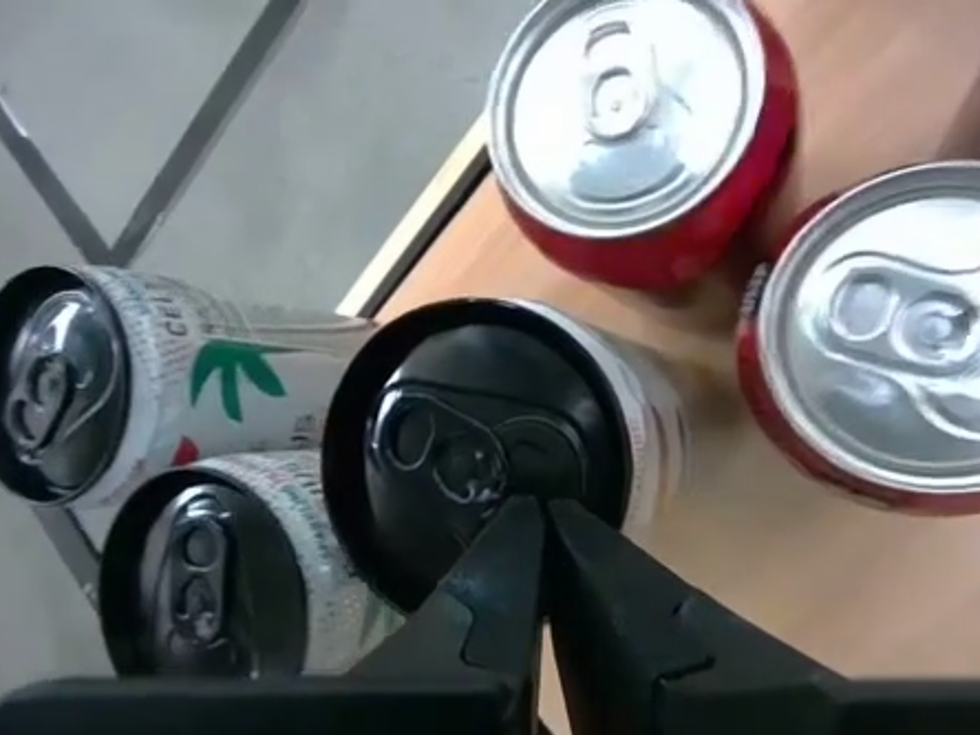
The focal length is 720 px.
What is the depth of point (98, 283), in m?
0.152
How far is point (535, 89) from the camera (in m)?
0.142
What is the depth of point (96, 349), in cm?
15.1
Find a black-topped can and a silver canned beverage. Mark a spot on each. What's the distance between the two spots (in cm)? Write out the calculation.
Black-topped can: at (499, 405), depth ≈ 11.5 cm
Silver canned beverage: at (950, 316), depth ≈ 11.3 cm
Difference in the image plane ≈ 7.3 cm
Depth difference = 11.5 − 11.3 = 0.2 cm
Distance = √(difference in the image plane² + depth difference²) = √(7.3² + 0.2²) = 7.3 cm
